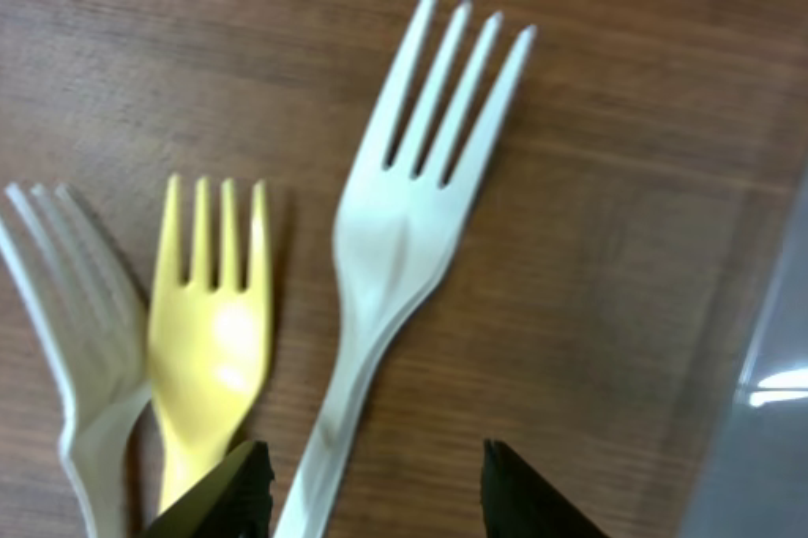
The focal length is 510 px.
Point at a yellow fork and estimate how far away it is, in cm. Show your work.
Position in the image: (209, 324)
Edge pixels: (149, 343), (270, 343)
Apparent size = 270 - 149 = 121 px
Real size: about 2.6 cm
Distance from the camera = focal length * real size / apparent size = 510 * 2.6 / 121 = 11.0 cm
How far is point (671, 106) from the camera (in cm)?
11.4
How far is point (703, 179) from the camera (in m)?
0.117
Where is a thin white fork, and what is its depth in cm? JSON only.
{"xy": [79, 294], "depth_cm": 11.0}
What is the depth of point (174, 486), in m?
0.116
